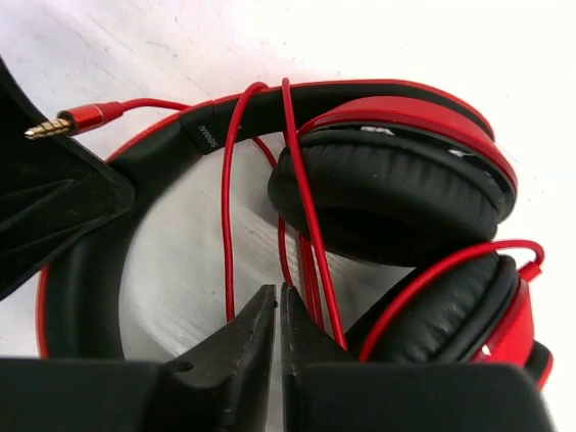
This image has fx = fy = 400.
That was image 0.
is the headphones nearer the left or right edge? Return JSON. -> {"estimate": "right"}
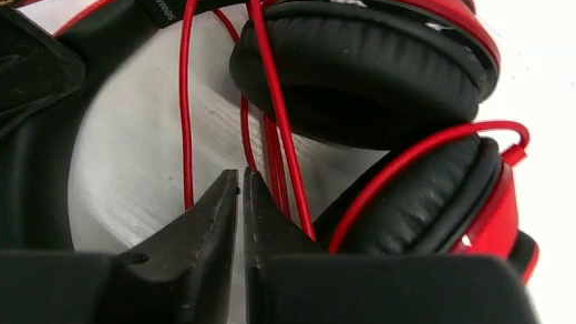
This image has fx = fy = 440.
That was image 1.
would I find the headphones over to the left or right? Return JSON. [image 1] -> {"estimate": "right"}
